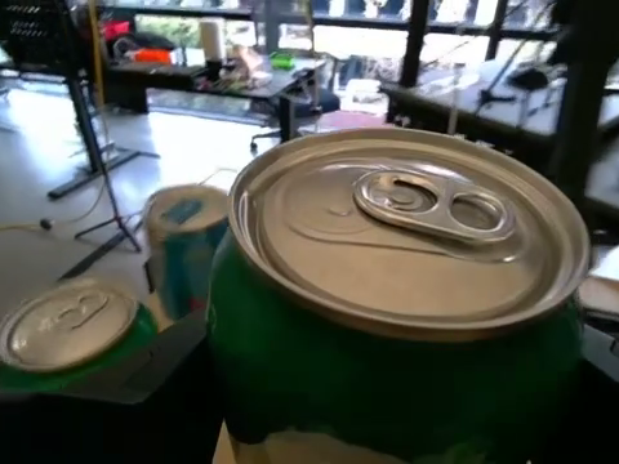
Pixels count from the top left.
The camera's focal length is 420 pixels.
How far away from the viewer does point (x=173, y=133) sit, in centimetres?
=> 334.5 cm
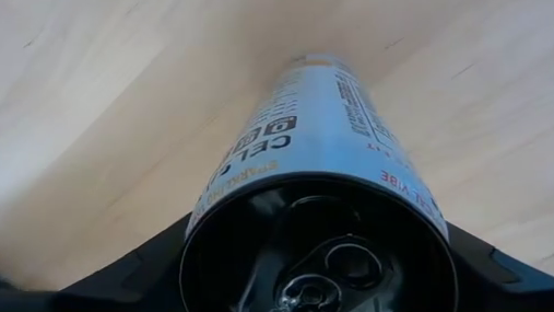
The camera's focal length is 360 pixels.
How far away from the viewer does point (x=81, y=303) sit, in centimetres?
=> 4.0 cm
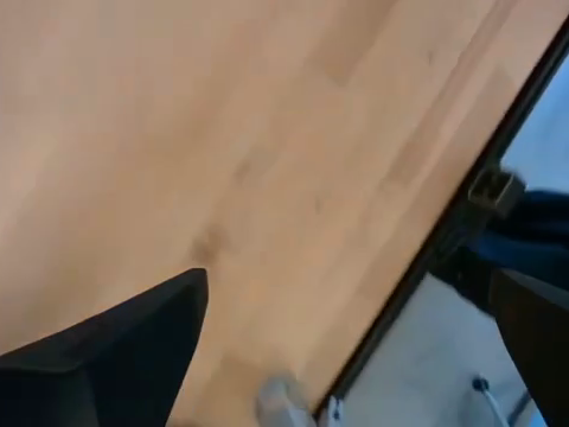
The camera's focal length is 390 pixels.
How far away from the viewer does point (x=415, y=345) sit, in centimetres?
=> 153.4 cm
